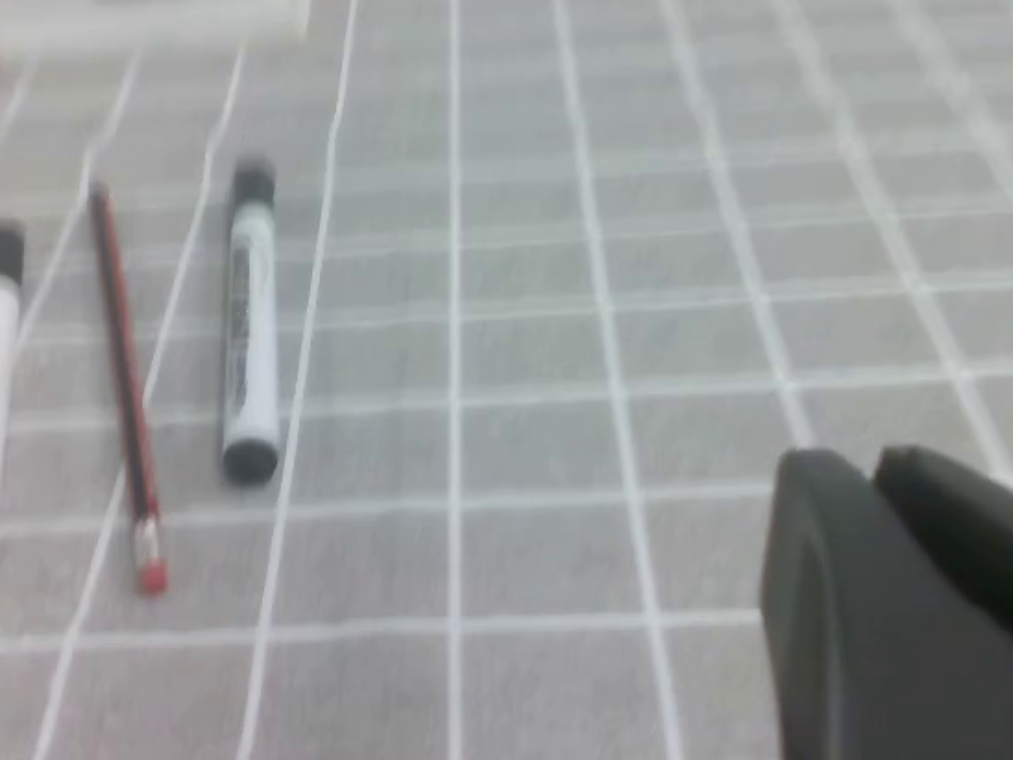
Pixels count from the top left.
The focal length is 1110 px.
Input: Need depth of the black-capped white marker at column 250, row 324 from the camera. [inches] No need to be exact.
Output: Approximately 14 in
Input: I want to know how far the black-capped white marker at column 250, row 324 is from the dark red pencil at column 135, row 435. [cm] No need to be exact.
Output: Approximately 5 cm
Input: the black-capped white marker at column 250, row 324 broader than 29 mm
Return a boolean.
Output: False
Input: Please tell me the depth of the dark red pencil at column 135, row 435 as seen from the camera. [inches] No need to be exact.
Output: Approximately 13 in
